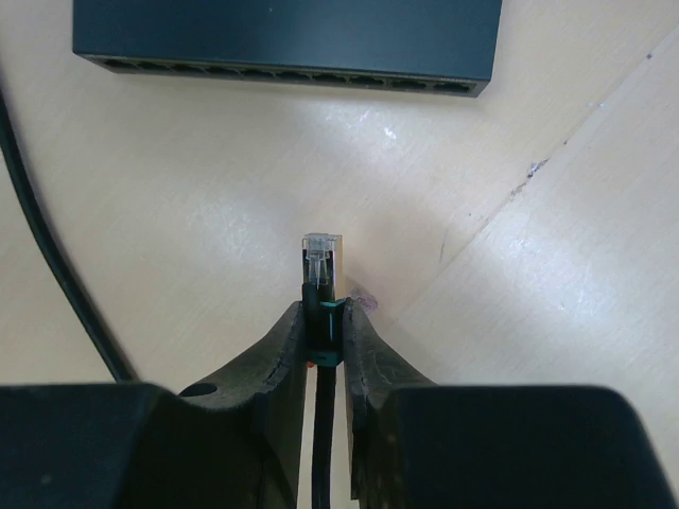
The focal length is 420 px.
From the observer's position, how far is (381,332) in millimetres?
186

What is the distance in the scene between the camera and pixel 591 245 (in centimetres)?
17.1

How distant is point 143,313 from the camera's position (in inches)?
7.74

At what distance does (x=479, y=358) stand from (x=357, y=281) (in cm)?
6.3

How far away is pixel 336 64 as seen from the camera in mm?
151

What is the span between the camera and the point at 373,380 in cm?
7.9

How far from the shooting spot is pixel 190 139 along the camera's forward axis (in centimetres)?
18.4

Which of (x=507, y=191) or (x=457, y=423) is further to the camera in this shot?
(x=507, y=191)

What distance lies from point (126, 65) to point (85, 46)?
2.0 centimetres

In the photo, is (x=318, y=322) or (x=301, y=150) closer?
(x=318, y=322)

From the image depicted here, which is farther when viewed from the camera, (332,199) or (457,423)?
(332,199)

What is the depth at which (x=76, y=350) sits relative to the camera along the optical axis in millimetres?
203

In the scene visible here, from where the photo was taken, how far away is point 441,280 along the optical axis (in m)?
0.18

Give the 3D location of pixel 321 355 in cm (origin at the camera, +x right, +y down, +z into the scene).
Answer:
(-0.6, 3.1, 13.2)

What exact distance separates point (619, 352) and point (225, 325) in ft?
0.56

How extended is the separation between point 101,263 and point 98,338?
0.117 ft

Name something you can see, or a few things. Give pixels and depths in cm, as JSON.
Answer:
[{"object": "dark-booted connector", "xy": [320, 255], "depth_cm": 13.8}]

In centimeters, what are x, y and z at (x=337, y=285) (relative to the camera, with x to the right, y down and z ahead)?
(-0.1, 0.9, 14.2)
